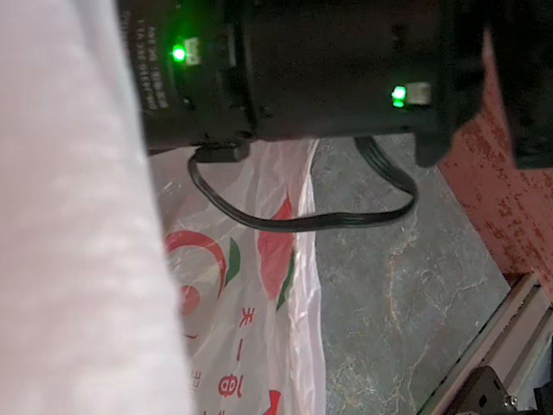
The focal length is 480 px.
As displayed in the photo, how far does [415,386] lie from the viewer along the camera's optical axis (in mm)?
466

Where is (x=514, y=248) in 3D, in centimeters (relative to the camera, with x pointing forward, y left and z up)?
(71.8, -29.3, -5.1)

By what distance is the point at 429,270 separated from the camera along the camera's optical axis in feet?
1.828

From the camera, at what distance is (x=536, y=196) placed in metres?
0.685

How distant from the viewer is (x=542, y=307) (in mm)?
691

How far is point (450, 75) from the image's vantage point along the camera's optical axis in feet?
0.374

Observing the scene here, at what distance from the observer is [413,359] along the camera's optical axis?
18.92 inches

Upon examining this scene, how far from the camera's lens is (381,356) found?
0.451m

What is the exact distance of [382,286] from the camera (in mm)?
492

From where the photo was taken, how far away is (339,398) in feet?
1.302
